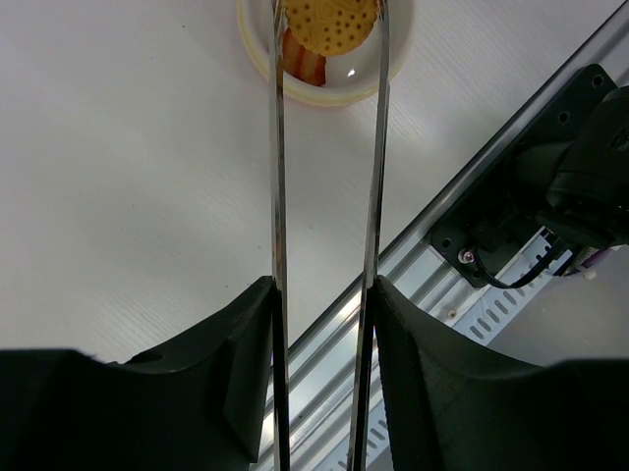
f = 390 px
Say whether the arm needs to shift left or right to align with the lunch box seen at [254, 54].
Left.
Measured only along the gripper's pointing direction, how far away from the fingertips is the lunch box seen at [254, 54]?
16.3 cm.
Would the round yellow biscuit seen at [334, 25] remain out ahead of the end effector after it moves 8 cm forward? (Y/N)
Y.
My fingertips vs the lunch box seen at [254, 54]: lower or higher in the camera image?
Lower.
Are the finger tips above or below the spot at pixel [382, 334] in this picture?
Above.
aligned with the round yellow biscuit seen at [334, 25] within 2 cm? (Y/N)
N.
